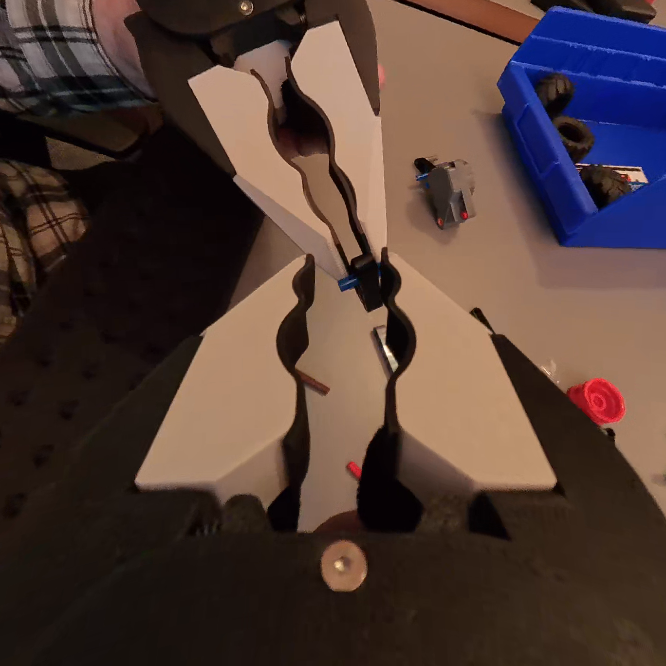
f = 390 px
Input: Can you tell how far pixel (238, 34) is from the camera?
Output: I'd say 146 mm.
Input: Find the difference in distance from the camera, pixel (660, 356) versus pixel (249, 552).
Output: by 265 mm
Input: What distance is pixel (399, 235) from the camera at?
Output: The depth is 319 mm.
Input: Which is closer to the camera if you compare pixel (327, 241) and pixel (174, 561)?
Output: Pretty sure it's pixel (174, 561).
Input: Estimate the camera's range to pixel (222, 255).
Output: Looks like 263 mm.
